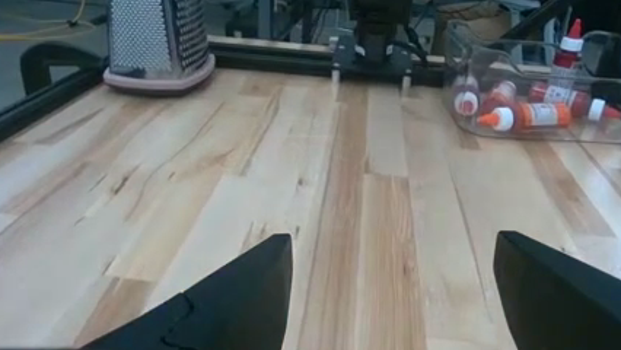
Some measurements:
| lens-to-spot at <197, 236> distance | 0.37 m |
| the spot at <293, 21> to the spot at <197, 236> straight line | 2.59 m |
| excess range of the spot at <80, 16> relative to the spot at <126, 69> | 3.78 m |
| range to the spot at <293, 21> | 2.78 m |
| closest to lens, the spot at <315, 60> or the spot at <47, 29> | The spot at <315, 60> |
